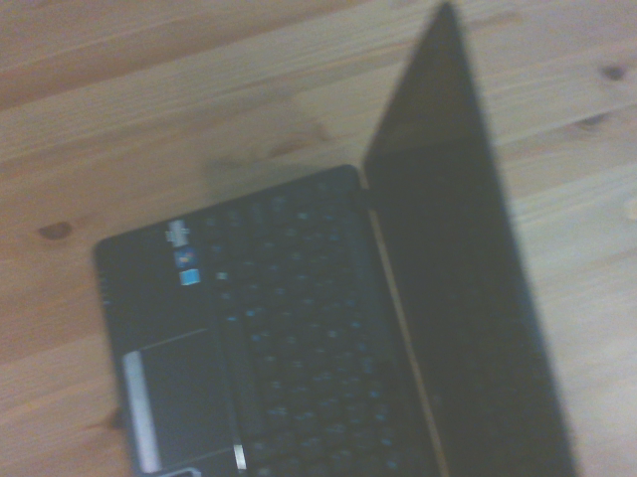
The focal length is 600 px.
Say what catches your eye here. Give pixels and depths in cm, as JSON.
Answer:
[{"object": "blurred keyboard", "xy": [298, 348], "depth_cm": 41.4}]

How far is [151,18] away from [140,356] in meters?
0.263

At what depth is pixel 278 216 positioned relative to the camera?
1.425ft

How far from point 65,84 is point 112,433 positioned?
0.264m

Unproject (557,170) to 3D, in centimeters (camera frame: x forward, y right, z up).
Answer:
(46.3, 18.5, 5.8)

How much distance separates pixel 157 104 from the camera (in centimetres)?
46.3

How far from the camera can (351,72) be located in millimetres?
470

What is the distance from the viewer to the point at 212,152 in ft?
1.498

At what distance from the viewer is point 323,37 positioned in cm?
47.5

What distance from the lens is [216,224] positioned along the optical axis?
433 mm

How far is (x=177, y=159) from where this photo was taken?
455 millimetres

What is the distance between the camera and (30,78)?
467 millimetres

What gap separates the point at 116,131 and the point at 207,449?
0.243 metres

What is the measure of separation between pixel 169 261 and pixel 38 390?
0.129m

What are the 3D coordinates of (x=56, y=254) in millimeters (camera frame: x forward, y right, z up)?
(441, -189, -7)
